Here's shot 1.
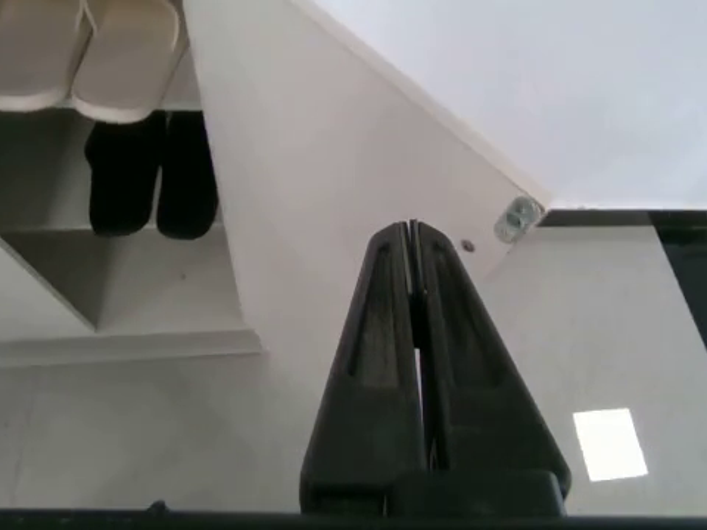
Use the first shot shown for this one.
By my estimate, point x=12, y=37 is 47.5 cm from the camera.
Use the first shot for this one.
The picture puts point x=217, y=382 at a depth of 101.2 cm.
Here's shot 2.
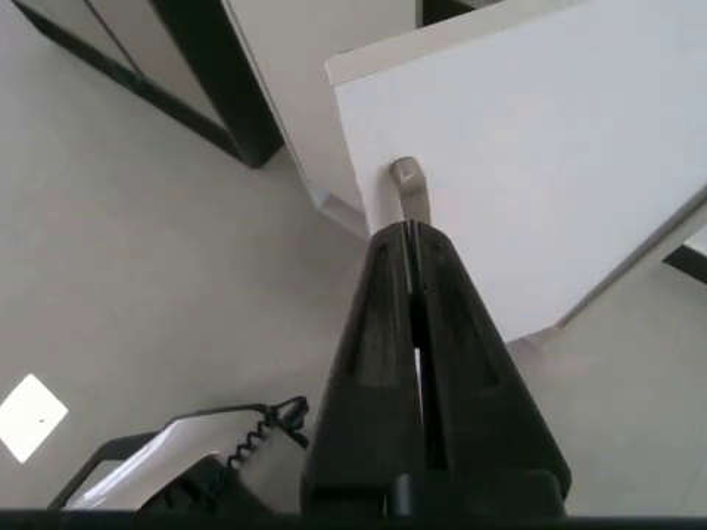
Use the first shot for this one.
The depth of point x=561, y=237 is 132.3 cm.
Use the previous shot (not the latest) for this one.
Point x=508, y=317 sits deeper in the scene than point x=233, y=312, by 30.3 cm.
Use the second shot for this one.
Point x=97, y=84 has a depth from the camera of 136.8 cm.
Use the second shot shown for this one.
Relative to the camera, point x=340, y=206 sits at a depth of 109.3 cm.
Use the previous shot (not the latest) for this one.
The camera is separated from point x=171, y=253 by 95.9 cm.
